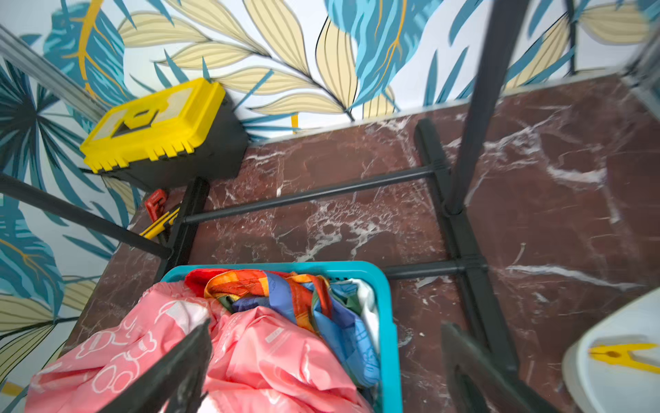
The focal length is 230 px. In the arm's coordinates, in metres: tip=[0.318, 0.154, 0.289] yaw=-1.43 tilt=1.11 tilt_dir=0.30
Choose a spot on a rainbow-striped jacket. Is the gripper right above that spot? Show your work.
Rainbow-striped jacket: pixel (271, 286)
Spot straight below the gripper: (377, 362)
Offset right in the image ≈ -0.104 m
Offset up in the image ≈ 0.066 m
Image right, in the arm's axes = (cos(yaw), sin(yaw)) = (cos(-1.43), sin(-1.43)) = (0.140, -0.990)
Image up, in the arm's axes = (-sin(yaw), cos(yaw)) = (0.990, 0.140)
Move = offset right * image right + offset up * image up = -0.104 * (0.140, -0.990) + 0.066 * (0.990, 0.140) = (0.051, 0.112) m
Goal = tip + move = (0.318, 0.154) + (0.051, 0.112) = (0.369, 0.266) m
Length of the move = sqrt(0.051^2 + 0.112^2) = 0.123 m
Lined up (within 0.02 m)? 0.123 >= 0.02, so no
